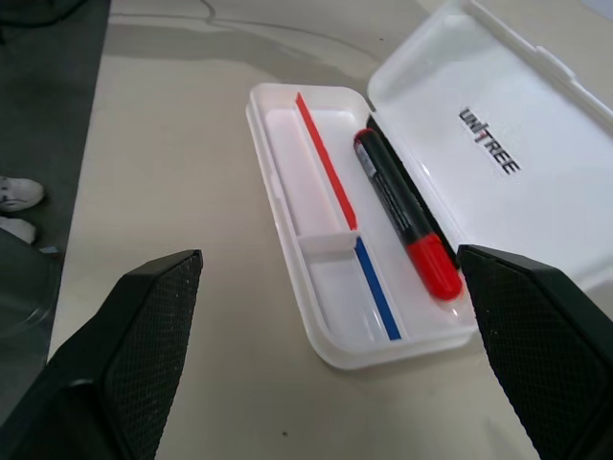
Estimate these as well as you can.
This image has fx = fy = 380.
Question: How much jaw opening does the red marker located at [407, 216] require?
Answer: roughly 1.9 centimetres

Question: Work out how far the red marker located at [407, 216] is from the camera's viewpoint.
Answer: The camera is 22.6 centimetres from the red marker located at [407, 216].

